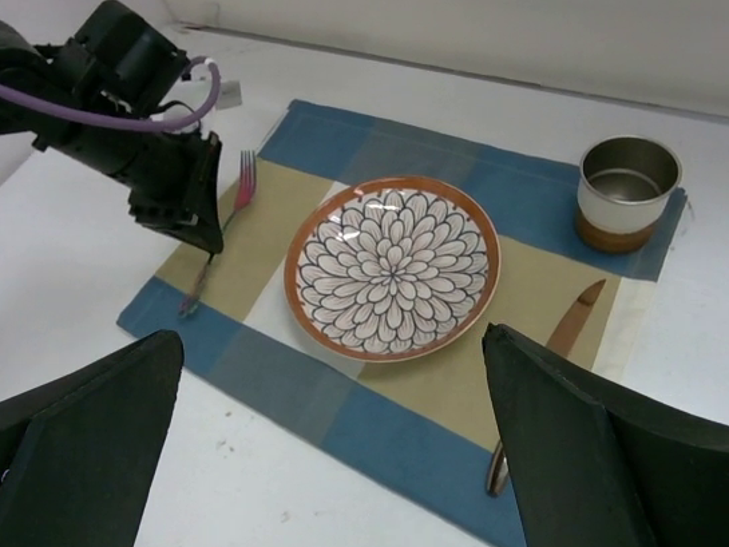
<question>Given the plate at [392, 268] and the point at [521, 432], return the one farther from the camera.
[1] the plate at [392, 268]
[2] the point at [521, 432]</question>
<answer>[1]</answer>
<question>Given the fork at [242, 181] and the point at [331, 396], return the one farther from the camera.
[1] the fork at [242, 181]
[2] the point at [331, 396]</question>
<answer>[1]</answer>
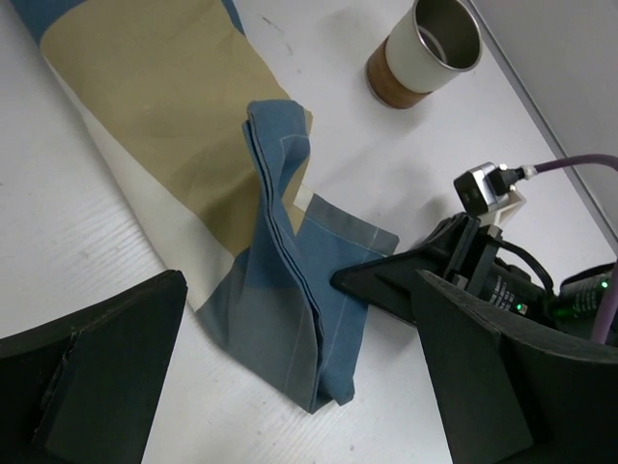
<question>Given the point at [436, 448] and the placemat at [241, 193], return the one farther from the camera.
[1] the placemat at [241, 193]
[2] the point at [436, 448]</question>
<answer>[2]</answer>
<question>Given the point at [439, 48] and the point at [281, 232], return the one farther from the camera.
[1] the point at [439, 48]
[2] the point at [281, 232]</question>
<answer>[1]</answer>
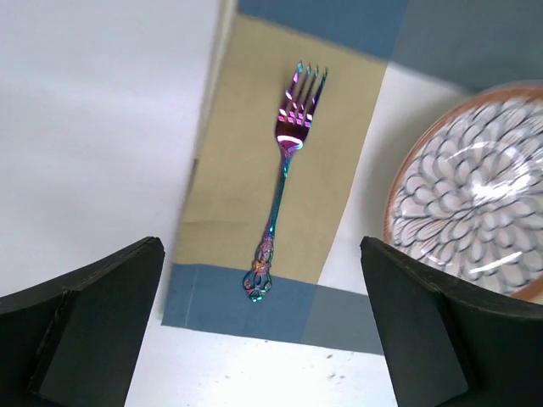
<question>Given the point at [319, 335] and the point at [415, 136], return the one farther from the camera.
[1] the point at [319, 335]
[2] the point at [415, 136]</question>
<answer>[1]</answer>
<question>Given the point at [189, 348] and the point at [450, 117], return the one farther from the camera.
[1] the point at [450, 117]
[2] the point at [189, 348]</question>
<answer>[2]</answer>
